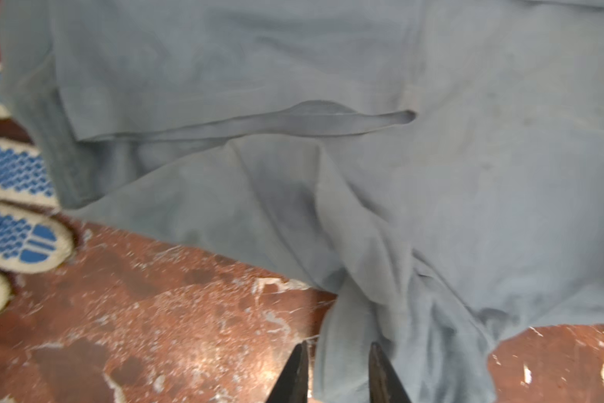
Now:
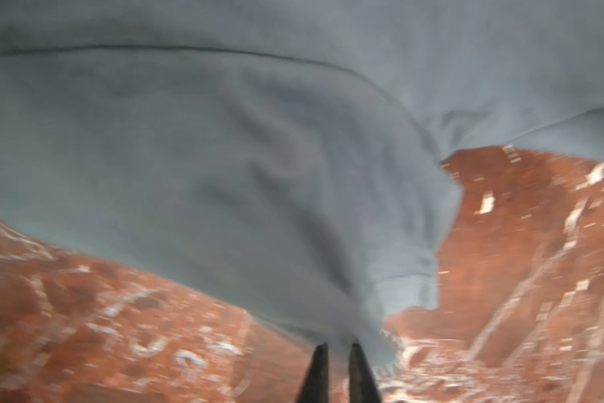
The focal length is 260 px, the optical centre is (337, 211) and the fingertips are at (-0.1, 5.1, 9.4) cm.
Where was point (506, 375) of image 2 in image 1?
out of view
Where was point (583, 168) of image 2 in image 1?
[596, 330]
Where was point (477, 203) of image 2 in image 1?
[519, 375]
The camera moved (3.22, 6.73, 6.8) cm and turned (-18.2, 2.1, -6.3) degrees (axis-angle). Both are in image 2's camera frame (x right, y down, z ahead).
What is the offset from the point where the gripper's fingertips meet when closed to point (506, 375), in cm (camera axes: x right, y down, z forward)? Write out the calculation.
In image 1: out of view, so can't triangulate
Depth ≈ 21.0 cm
Right of the camera ≈ 13.7 cm
Down from the camera ≈ 12.4 cm
From the fingertips = (right, down, depth) − fingertips = (13.7, 12.4, 21.0) − (-0.1, 5.1, 9.4) = (13.8, 7.3, 11.6) cm
If I closed now, would that point be between the fingertips? no
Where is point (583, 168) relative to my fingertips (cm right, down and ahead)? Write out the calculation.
In image 1: (596, 330)
Lens distortion: small, but non-square pixels can throw off triangulation
Depth ≈ 17.2 cm
Right of the camera = (x − centre x) × depth / focal length = (583 − 337) × 17.2 / 260 = 16.3 cm
Down from the camera = (y − centre y) × depth / focal length = (168 − 211) × 17.2 / 260 = -2.8 cm
From the fingertips = (right, down, depth) − fingertips = (16.3, -2.8, 17.2) − (-0.1, 5.1, 9.4) = (16.4, -7.9, 7.8) cm
If I closed now, would that point be between the fingertips? no
